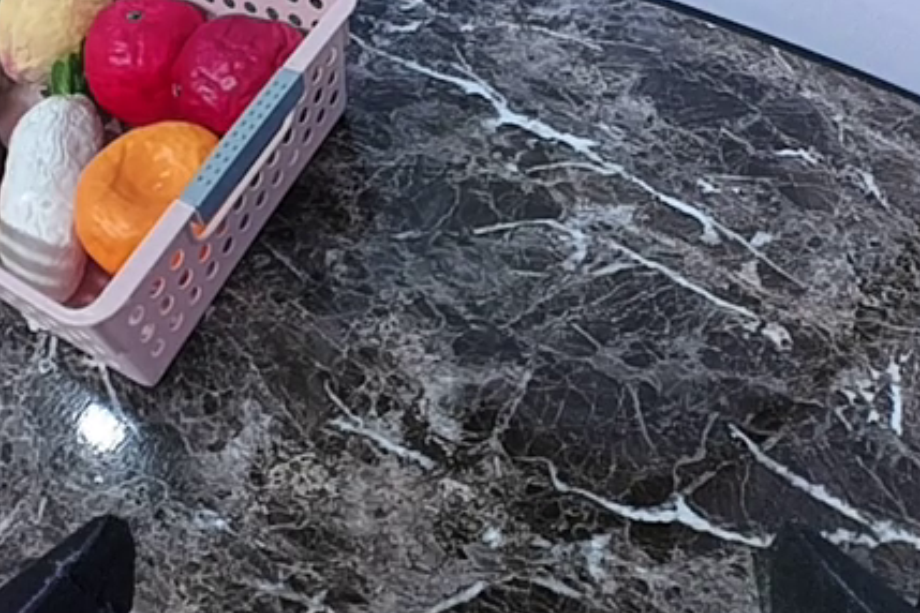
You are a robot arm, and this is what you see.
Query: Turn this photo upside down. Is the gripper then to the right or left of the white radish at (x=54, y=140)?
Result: left
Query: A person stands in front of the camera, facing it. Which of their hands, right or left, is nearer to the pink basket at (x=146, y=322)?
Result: right
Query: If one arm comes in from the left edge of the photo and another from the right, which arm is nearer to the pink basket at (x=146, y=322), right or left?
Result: left
